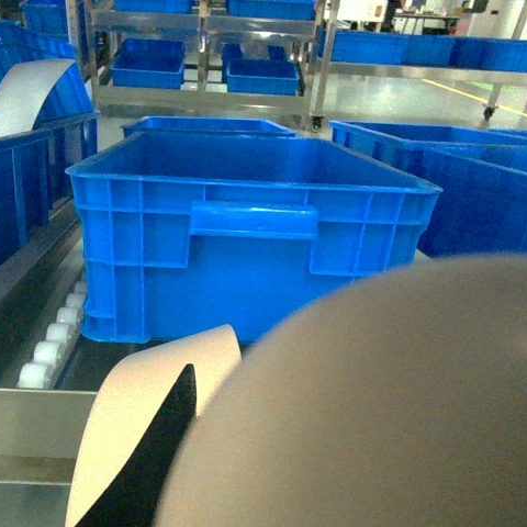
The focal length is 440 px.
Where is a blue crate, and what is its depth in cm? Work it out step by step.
Pixel: (236, 233)
Edges: (84, 238), (419, 234)
Size in pixels = √((419 − 84)² + (238 − 234)²) = 335 px
Real size ≈ 28.6 cm
Distance from the camera = focal length × real size ÷ size in pixels = 440 × 28.6 ÷ 335 = 37.6 cm
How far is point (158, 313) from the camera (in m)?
0.41
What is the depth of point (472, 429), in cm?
4.9
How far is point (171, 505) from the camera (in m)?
0.07
